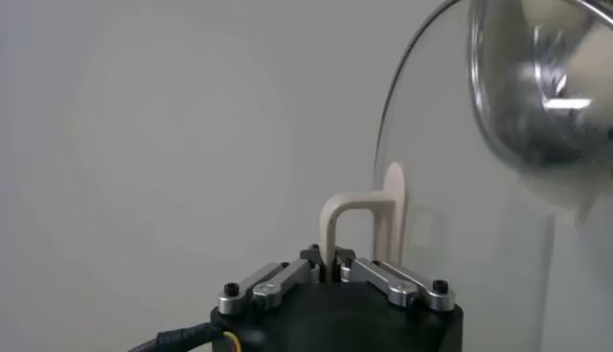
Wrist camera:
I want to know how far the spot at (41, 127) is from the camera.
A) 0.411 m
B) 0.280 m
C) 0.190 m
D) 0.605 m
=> D
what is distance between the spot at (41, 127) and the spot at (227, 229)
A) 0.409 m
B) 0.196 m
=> A
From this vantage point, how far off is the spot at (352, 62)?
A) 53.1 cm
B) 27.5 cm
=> A
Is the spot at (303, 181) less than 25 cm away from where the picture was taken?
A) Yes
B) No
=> B
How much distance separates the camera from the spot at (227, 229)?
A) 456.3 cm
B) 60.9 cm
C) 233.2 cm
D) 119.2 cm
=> B
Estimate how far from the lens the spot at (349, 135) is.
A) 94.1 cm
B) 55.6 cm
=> B
